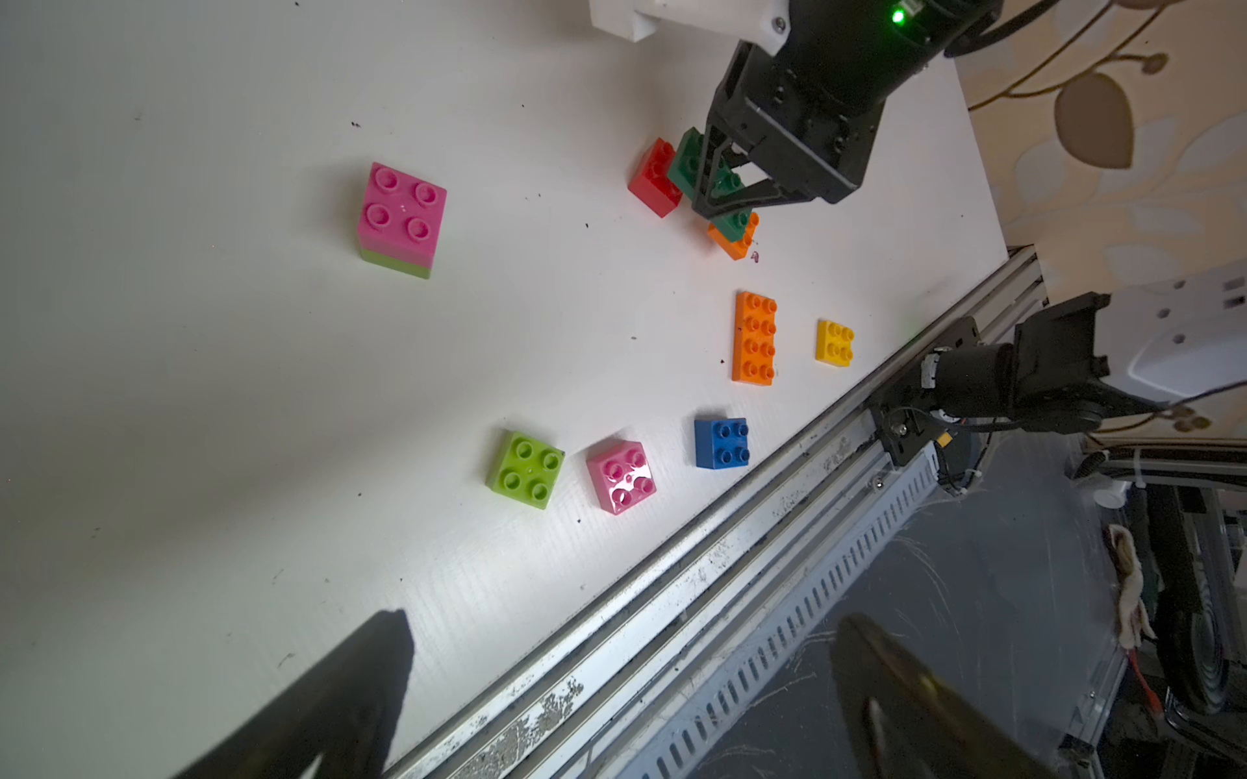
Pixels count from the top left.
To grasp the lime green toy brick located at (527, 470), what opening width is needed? 0.032 meters
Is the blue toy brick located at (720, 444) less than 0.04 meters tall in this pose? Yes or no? Yes
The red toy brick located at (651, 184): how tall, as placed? It stands 0.016 meters high.
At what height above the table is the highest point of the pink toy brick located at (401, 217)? It reaches 0.039 meters.
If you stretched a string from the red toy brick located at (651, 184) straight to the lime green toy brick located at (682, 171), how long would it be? approx 0.022 meters
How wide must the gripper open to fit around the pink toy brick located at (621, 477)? Close to 0.035 meters.
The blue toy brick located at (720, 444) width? Looks like 0.035 meters.
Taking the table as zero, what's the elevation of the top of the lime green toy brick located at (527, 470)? Its top is 0.017 meters up.
